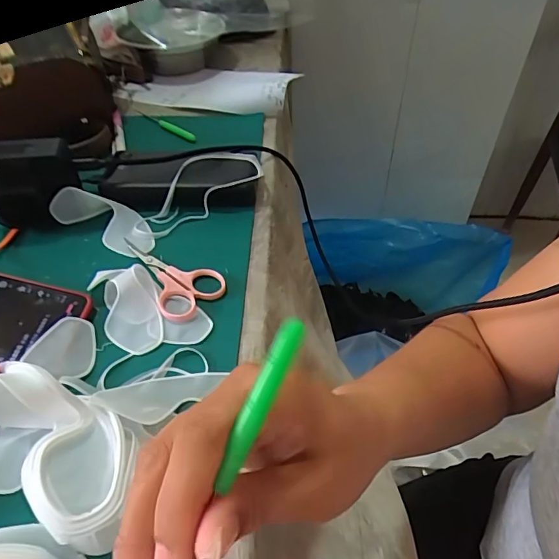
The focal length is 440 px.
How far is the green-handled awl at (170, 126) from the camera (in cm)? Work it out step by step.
Opposite edges: (139, 112), (196, 141)
Physical span ≈ 7.9 cm
Apparent span = √((196 - 139)² + (141 - 112)²) = 64 px
Depth = focal length · physical span / apparent span = 440 · 7.9 / 64 = 54.3 cm
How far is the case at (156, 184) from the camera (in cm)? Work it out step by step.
Opposite edges: (98, 187), (254, 181)
Physical span ≈ 15.5 cm
Apparent span = √((254 - 98)² + (187 - 181)²) = 156 px
Depth = focal length · physical span / apparent span = 440 · 15.5 / 156 = 43.7 cm
